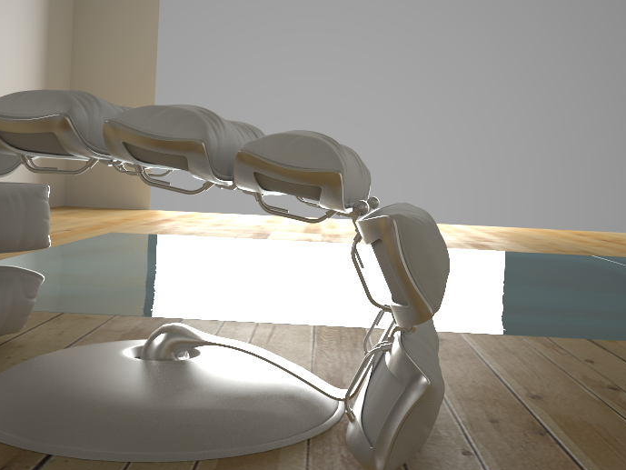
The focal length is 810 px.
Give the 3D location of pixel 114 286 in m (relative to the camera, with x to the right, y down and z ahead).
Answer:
(-0.57, 0.15, 2.32)

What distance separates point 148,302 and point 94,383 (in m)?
1.01

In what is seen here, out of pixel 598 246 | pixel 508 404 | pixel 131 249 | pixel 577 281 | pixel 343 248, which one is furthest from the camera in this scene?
pixel 598 246

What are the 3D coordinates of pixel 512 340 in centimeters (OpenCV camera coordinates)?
(44, 23, 180)

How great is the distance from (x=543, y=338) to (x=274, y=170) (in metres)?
1.14

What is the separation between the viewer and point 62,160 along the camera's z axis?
6.79m

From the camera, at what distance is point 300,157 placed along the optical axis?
90 centimetres

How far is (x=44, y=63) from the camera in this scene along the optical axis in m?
6.19

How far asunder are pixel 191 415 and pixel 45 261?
2002 mm

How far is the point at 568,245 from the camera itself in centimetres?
500

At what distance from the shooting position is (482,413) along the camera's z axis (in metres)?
1.22

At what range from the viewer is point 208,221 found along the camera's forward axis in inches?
224

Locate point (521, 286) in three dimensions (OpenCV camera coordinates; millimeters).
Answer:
(713, 175, 2772)

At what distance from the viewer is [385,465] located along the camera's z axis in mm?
898

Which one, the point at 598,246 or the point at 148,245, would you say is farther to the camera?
the point at 598,246

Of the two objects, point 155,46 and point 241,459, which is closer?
point 241,459

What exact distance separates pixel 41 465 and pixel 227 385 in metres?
0.26

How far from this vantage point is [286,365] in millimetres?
1193

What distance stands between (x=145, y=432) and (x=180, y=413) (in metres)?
0.05

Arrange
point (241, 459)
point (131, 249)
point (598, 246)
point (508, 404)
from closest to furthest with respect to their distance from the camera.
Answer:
point (241, 459) < point (508, 404) < point (131, 249) < point (598, 246)

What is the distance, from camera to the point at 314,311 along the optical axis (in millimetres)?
2059

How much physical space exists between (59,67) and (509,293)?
16.6 feet

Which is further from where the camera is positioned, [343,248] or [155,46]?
[155,46]
